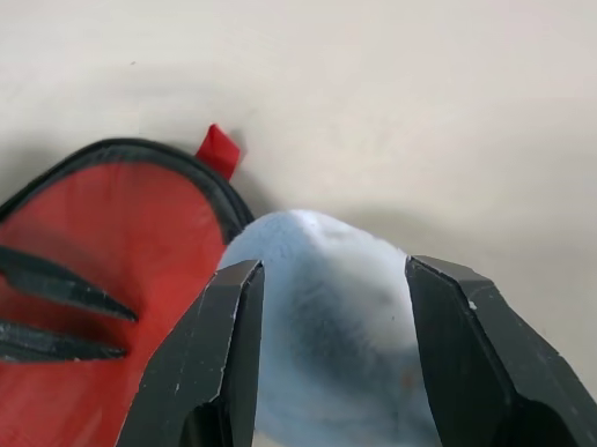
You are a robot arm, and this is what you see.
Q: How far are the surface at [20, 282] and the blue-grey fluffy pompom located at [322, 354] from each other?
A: 13.6 centimetres
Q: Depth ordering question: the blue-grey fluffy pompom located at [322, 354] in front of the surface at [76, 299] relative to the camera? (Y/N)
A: Y
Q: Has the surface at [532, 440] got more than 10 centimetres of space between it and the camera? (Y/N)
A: N
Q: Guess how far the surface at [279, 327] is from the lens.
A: 11.1 centimetres
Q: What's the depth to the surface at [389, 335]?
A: 10.4 centimetres
